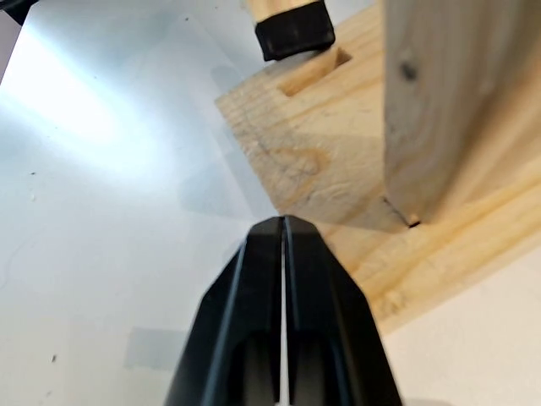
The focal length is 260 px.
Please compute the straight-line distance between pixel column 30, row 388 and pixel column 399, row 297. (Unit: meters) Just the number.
0.172

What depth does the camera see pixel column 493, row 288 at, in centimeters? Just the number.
9.0

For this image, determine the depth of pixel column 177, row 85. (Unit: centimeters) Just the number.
20.4

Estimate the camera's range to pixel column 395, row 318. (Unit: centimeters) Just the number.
9.3

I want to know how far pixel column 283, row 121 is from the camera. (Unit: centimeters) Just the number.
14.0

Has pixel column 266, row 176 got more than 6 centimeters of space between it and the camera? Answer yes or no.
Yes.

